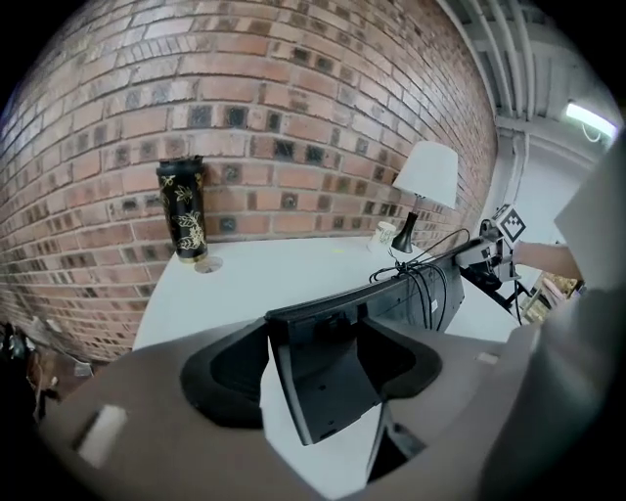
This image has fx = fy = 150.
[INFO] the spot at column 363, row 256 or the spot at column 266, row 147 in front: spot at column 266, row 147
[INFO] camera depth of the spot at column 316, row 296 (inches): 9.7
[INFO] the spot at column 209, row 198 camera depth (inches): 11.2
[INFO] shallower of the spot at column 287, row 172 and the spot at column 357, row 223: spot at column 287, row 172
[INFO] camera depth of the spot at column 283, row 261 (inches): 12.6
[INFO] the spot at column 209, row 198 ↔ the spot at column 266, row 147 distance (inches): 6.7
